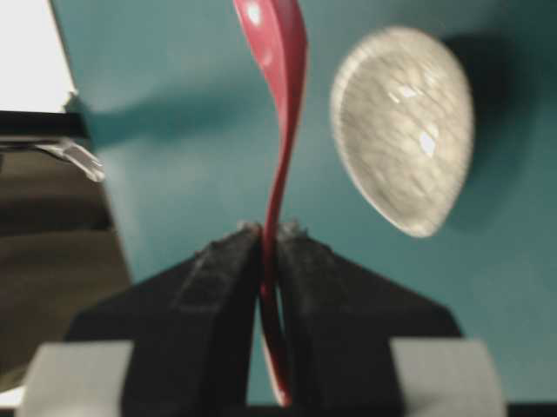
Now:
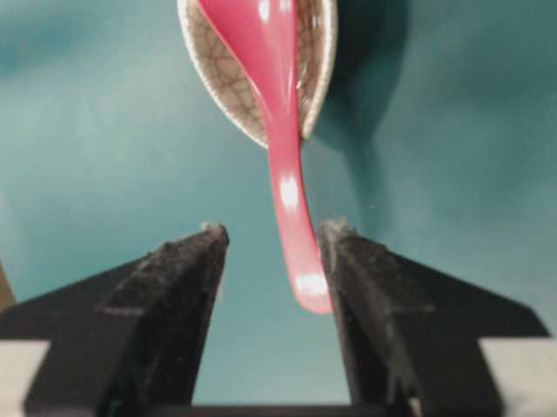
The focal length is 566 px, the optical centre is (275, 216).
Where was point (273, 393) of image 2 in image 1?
out of view
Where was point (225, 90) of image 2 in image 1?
[365, 176]
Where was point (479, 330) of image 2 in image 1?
on the gripper
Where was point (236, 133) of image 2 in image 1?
[366, 209]
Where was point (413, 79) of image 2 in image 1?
[533, 176]
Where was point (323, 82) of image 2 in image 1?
[456, 178]
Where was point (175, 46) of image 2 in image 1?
[315, 132]
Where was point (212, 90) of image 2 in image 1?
[354, 176]
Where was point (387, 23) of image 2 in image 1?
[511, 127]
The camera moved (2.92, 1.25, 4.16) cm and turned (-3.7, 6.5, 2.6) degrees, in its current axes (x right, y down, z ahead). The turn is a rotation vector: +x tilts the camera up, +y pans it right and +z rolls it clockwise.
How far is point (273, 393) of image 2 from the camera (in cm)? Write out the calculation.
Match in image 1: out of view, so can't triangulate
Depth by eye ≈ 25.7 cm
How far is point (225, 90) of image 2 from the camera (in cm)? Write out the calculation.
Match in image 1: (365, 176)
Lens distortion: small
Without the rotation = (365, 176) rotated by (3.7, -6.5, -2.6) degrees = (298, 137)
Shift in x = 298 - 225 = 73 px
Pixels from centre = 298 - 275 = 23 px
Depth = (focal length * move right - pixels from centre * move ahead) / shift = (566 * 2.92 - 23 * 4.16) / 73 = (1652.72 - 95.68) / 73 = 1557.04 / 73 = 21.3 cm
